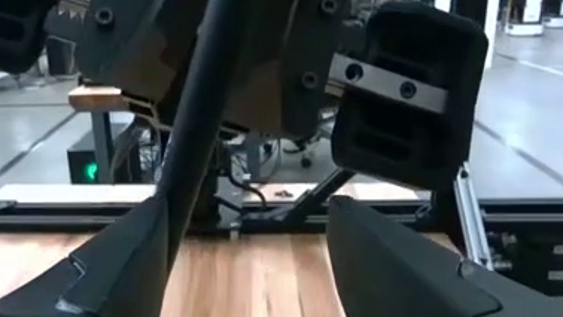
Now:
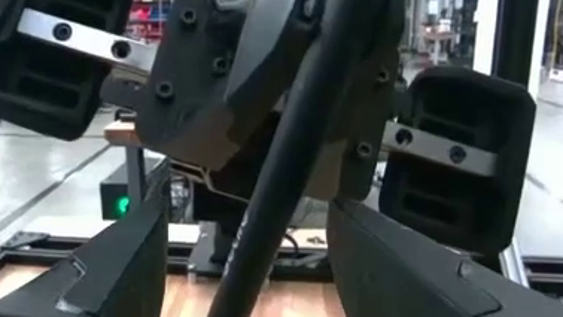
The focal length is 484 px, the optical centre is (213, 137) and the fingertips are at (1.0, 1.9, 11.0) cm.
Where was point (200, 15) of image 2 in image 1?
out of view
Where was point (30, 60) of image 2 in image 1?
out of view
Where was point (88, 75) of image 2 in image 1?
[32, 6]
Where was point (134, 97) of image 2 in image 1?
[78, 28]
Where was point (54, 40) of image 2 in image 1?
out of view
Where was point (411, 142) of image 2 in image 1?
[362, 77]
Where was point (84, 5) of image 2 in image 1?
out of view
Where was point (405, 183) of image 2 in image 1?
[357, 122]
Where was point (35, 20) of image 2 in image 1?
out of view
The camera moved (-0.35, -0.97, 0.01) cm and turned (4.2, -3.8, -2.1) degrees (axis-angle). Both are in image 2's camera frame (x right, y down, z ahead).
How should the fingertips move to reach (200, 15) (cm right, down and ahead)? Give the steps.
In image 1: out of view, so can't triangulate
Depth ≈ 15.1 cm
Right of the camera = (x - centre x) × depth / focal length = (200 - 213) × 15.1 / 484 = -0.4 cm
Down from the camera = (y - centre y) × depth / focal length = (15 - 137) × 15.1 / 484 = -3.8 cm
From the fingertips = (right, down, depth) - fingertips = (-0.4, -3.8, 15.1) - (1.0, 1.9, 11.0) = (-1.4, -5.7, 4.1) cm
Would the fingertips close on that exact spot? no
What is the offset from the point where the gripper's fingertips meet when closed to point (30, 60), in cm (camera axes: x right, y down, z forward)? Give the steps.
In image 1: out of view, so can't triangulate
Depth ≈ 16.2 cm
Right of the camera = (x - centre x) × depth / focal length = (30 - 213) × 16.2 / 484 = -6.1 cm
Down from the camera = (y - centre y) × depth / focal length = (60 - 137) × 16.2 / 484 = -2.6 cm
From the fingertips = (right, down, depth) - fingertips = (-6.1, -2.6, 16.2) - (1.0, 1.9, 11.0) = (-7.1, -4.5, 5.2) cm
Would the fingertips close on that exact spot? no
